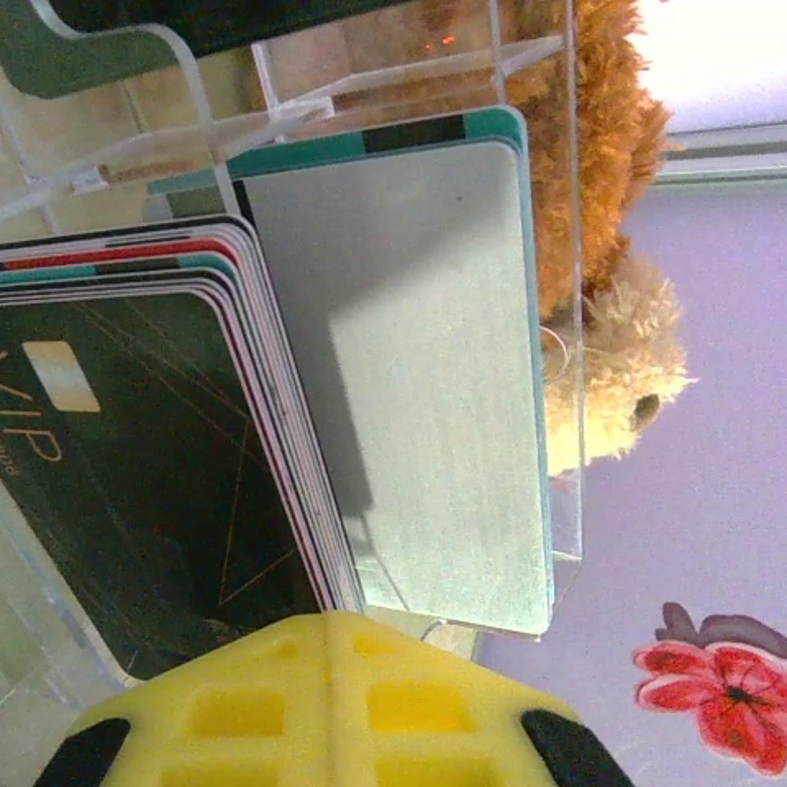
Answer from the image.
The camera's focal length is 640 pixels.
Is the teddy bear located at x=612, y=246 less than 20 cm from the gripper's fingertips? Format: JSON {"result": true}
